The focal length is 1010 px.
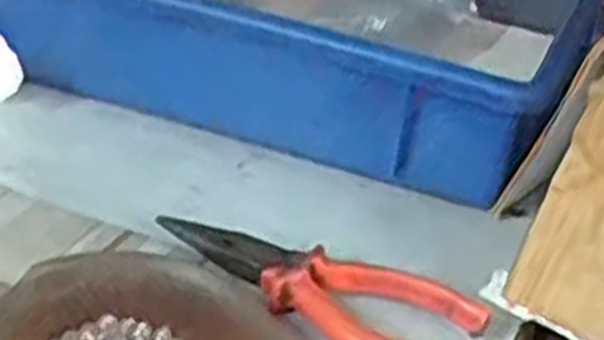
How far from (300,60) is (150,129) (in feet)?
0.325

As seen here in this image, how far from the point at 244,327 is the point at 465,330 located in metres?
0.088

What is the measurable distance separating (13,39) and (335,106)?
0.191 m

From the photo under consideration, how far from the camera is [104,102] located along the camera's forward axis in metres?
0.562

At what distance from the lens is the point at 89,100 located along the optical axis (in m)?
0.563

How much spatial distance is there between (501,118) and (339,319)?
131mm

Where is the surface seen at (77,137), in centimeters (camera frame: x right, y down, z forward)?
(-11.7, -1.7, 53.0)

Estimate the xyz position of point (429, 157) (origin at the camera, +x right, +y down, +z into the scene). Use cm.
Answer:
(6.2, -0.6, 49.2)

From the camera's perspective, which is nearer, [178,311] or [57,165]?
[178,311]

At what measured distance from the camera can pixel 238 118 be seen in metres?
0.542

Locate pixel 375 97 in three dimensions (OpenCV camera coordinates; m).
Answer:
(0.035, -0.035, 0.487)

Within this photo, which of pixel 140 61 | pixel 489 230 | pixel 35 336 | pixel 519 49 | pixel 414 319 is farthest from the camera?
pixel 519 49

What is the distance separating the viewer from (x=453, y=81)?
1.502 ft

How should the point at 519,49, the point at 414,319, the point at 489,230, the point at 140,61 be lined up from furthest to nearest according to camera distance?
the point at 519,49 → the point at 140,61 → the point at 489,230 → the point at 414,319

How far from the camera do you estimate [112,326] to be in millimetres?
381

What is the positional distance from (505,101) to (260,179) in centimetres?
12.9

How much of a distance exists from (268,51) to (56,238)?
141 mm

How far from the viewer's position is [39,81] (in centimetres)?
57.3

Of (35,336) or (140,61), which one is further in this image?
(140,61)

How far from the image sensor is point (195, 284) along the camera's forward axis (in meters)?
0.401

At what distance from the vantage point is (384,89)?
1.576 feet

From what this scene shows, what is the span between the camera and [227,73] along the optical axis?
52.8 cm

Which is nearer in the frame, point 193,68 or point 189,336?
point 189,336
